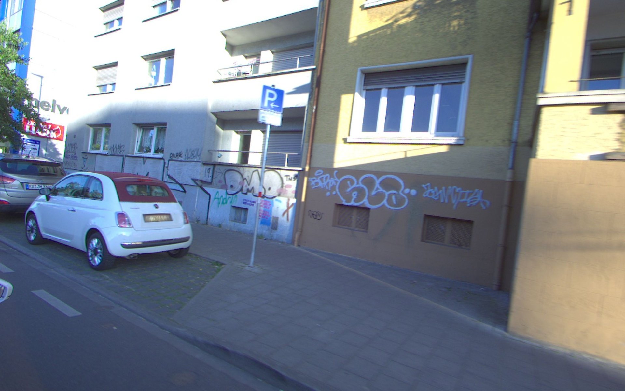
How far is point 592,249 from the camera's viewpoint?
3.73 meters

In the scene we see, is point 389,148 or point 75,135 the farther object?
point 75,135

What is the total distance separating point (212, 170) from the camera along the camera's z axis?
436 inches

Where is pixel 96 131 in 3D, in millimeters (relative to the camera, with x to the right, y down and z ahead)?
(-11589, -3729, 17151)

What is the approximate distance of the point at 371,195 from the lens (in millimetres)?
7839

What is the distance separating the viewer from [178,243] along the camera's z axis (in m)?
5.73

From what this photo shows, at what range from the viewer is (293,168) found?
35.2 feet

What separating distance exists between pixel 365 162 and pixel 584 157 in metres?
4.62

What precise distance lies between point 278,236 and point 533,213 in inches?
258

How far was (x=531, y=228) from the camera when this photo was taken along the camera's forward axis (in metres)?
4.03

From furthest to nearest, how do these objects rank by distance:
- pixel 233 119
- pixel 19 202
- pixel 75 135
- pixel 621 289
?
pixel 75 135 > pixel 233 119 > pixel 19 202 > pixel 621 289

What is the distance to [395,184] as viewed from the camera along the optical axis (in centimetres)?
756

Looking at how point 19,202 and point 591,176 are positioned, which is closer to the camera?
point 591,176

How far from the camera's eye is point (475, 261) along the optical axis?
659 cm

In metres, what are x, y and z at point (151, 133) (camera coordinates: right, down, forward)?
(-7.02, -2.94, 13.86)

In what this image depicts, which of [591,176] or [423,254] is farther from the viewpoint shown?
[423,254]

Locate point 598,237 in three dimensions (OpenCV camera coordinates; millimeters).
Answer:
(3276, 368, 3697)

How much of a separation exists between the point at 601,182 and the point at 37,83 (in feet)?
95.4

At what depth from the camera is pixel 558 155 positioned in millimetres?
3981

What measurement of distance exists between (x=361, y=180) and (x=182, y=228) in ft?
14.1

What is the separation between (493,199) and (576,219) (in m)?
2.71

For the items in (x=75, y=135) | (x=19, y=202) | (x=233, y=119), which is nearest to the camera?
(x=19, y=202)

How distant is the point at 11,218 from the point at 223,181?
565cm
